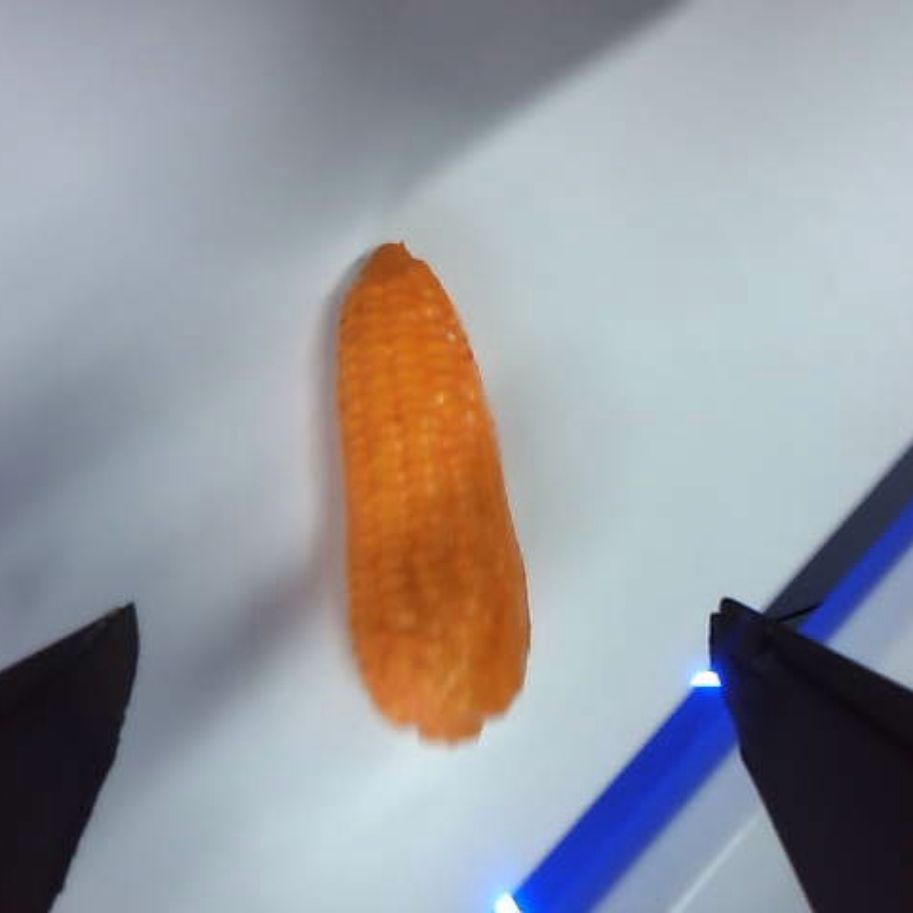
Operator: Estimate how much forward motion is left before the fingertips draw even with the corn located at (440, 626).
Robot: 68mm
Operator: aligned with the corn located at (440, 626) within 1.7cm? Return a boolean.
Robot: False
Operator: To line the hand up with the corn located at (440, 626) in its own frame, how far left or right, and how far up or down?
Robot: Right 3mm, down 41mm
